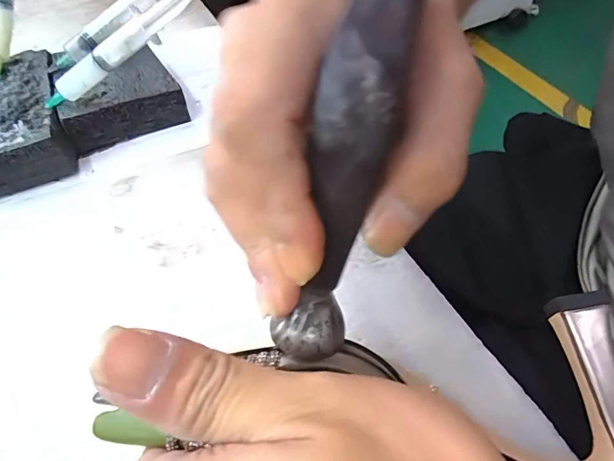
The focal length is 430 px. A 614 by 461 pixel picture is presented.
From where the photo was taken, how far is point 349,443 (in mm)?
98

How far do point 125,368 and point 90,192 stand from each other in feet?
0.795

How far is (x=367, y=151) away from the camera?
117mm

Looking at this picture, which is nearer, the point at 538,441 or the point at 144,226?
the point at 538,441

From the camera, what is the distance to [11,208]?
1.015ft

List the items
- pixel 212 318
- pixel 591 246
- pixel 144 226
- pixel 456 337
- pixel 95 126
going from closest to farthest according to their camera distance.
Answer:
pixel 456 337
pixel 212 318
pixel 144 226
pixel 95 126
pixel 591 246

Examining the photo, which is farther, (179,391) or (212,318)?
(212,318)

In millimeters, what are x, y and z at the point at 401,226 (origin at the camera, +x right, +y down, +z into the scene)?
(29, -1, 131)

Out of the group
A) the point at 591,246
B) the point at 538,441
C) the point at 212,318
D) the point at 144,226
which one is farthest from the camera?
the point at 591,246

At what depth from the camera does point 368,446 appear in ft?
0.318

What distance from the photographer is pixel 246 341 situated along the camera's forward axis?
263 mm

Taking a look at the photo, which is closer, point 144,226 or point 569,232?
point 144,226

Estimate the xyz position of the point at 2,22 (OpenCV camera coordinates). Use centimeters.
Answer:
(-23.9, -16.3, 34.7)

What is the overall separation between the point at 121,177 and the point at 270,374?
0.824 ft

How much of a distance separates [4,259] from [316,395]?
0.276m

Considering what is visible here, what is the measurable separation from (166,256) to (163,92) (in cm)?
13.2

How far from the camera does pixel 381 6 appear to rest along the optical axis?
124 mm

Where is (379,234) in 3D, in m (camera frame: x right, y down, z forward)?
(0.022, 0.001, 0.130)

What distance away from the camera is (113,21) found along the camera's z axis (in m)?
0.352

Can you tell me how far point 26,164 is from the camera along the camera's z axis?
303mm

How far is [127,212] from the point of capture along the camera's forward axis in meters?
0.301
